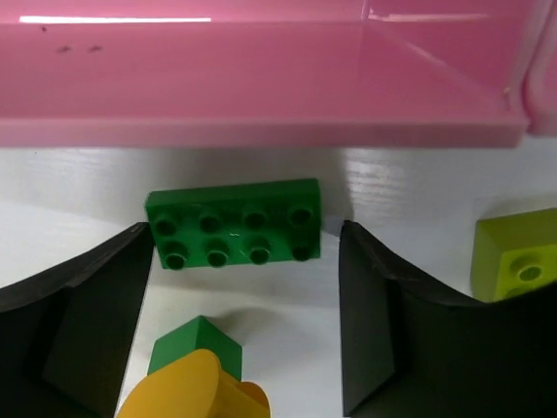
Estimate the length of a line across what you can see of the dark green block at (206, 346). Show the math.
Actual size: about 4.3 cm
Endpoints: (154, 343), (241, 349)
Size in the image = sqrt((241 - 154)^2 + (349 - 343)^2) = 87 px
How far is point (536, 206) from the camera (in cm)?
14.4
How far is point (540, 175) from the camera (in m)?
0.138
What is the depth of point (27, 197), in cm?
14.7
